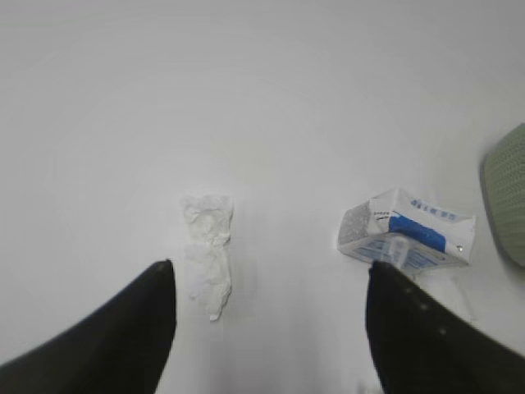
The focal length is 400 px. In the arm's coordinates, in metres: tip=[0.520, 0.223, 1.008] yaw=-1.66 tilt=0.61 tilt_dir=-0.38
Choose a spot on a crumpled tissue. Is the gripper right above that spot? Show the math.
Crumpled tissue: pixel (209, 255)
Spot straight below the gripper: (213, 282)
Error right in the image ≈ -0.004 m
Error up in the image ≈ 0.022 m
Image right, in the arm's axes = (cos(yaw), sin(yaw)) = (cos(-1.66), sin(-1.66)) = (-0.089, -0.996)
Image up, in the arm's axes = (-sin(yaw), cos(yaw)) = (0.996, -0.089)
Move = error right × image right + error up × image up = -0.004 × (-0.089, -0.996) + 0.022 × (0.996, -0.089) = (0.022, 0.002) m
Target = tip + move = (0.520, 0.223) + (0.022, 0.002) = (0.542, 0.225) m
Length of the move = √(0.022² + 0.002²) = 0.022 m
Lined up (within 0.02 m)? 0.022 ≥ 0.02, so no
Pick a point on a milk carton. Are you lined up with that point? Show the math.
Milk carton: pixel (406, 235)
Spot straight below the gripper: (213, 282)
Error right in the image ≈ 0.121 m
Error up in the image ≈ 0.034 m
Image right, in the arm's axes = (cos(yaw), sin(yaw)) = (cos(-1.66), sin(-1.66)) = (-0.089, -0.996)
Image up, in the arm's axes = (-sin(yaw), cos(yaw)) = (0.996, -0.089)
Move = error right × image right + error up × image up = 0.121 × (-0.089, -0.996) + 0.034 × (0.996, -0.089) = (0.023, -0.124) m
Target = tip + move = (0.520, 0.223) + (0.023, -0.124) = (0.543, 0.099) m
Length of the move = √(0.023² + (-0.124)²) = 0.126 m
Lined up (within 0.02 m)? 0.126 ≥ 0.02, so no
